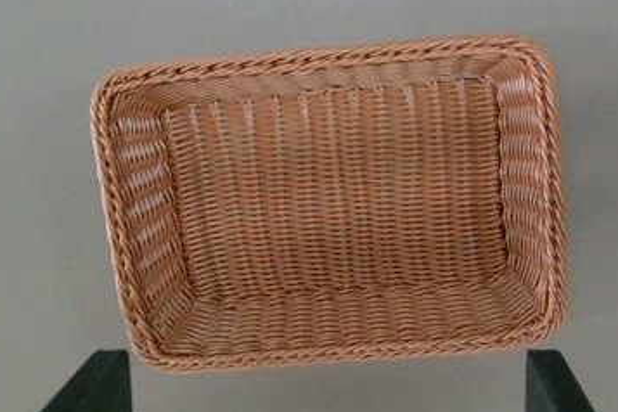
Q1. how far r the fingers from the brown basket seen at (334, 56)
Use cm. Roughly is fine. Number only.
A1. 34

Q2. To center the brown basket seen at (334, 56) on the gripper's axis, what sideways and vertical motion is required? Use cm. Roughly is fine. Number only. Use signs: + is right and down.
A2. (-2, -7)

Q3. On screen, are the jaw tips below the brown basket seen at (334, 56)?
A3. yes

